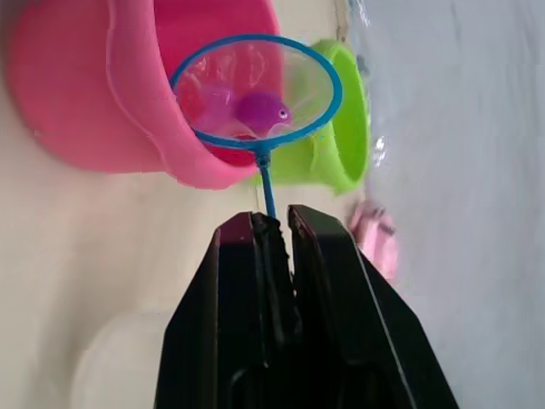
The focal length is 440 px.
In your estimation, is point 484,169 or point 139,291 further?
point 484,169

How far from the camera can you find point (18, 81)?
0.19 m

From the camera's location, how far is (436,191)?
726mm

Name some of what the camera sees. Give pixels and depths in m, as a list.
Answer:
- magenta toy fish (262, 109): 0.178 m

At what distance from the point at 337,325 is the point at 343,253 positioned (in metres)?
0.01

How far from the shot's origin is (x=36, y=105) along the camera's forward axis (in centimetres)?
19.1

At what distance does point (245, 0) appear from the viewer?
0.21m

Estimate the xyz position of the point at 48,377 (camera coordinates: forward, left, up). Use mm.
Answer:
(205, 107, -83)

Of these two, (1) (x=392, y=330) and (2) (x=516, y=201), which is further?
(2) (x=516, y=201)

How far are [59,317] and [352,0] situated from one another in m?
0.63

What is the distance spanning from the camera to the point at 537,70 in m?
0.64

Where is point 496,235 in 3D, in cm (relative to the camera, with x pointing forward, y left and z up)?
(70.1, -35.0, -4.8)

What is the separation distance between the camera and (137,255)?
0.27 m

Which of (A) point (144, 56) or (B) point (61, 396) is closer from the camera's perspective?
(A) point (144, 56)

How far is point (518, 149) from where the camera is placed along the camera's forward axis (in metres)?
0.67

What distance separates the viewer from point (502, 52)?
0.66 metres

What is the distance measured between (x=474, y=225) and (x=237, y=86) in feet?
2.08

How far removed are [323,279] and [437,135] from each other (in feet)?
2.31
